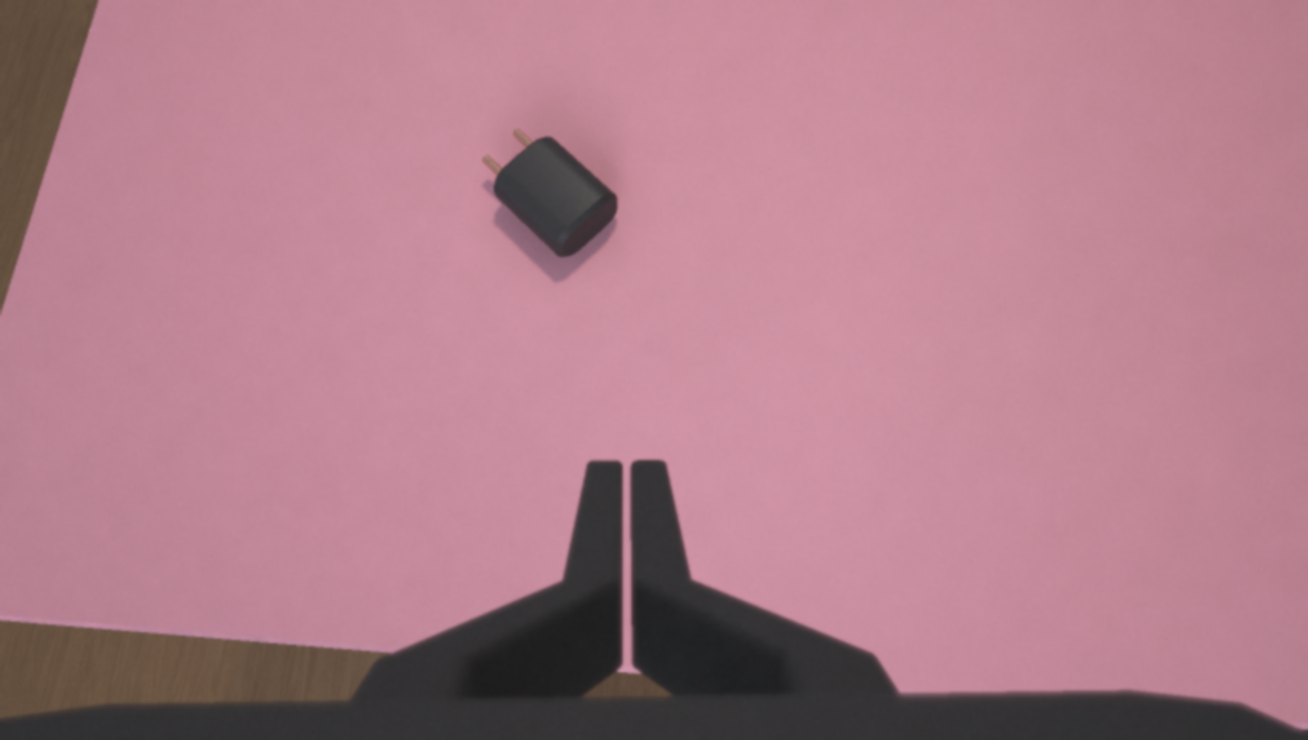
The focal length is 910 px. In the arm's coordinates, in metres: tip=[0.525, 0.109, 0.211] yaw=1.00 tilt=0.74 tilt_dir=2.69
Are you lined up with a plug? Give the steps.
Plug: pixel (552, 195)
Going straight down, the gripper lands at: (693, 599)
Error right in the picture ≈ -0.055 m
Error up in the picture ≈ 0.171 m
Picture right, in the arm's axes = (cos(yaw), sin(yaw)) = (cos(1.00), sin(1.00)) = (0.540, 0.841)
Picture up, in the arm's axes = (-sin(yaw), cos(yaw)) = (-0.841, 0.540)
Move = error right × picture right + error up × picture up = -0.055 × (0.540, 0.841) + 0.171 × (-0.841, 0.540) = (-0.174, 0.046) m
Target = tip + move = (0.525, 0.109) + (-0.174, 0.046) = (0.351, 0.155) m
Distance to move = √((-0.174)² + 0.046²) = 0.180 m
Lined up (within 0.02 m)? 0.180 ≥ 0.02, so no
